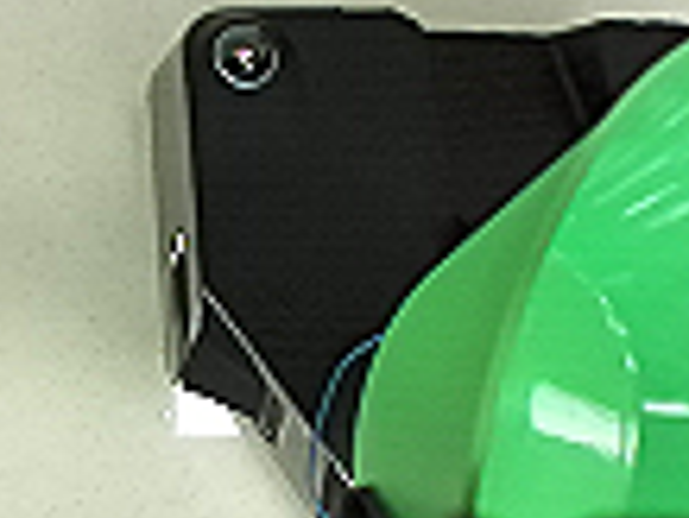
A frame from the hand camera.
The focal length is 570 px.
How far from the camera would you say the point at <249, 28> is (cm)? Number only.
48.1
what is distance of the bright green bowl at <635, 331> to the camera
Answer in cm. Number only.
20.4
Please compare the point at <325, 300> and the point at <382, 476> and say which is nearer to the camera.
point at <382, 476>
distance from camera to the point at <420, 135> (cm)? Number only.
51.0
